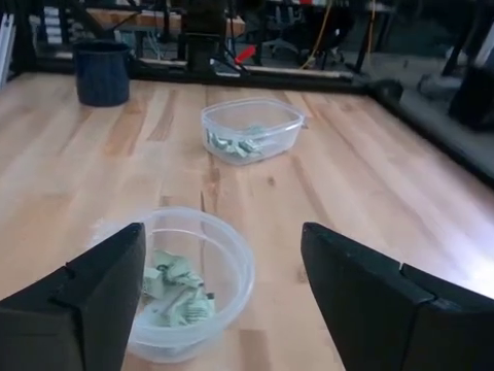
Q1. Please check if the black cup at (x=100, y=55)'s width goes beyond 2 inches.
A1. yes

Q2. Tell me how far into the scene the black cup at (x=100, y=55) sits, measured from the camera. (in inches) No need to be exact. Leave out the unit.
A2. 20

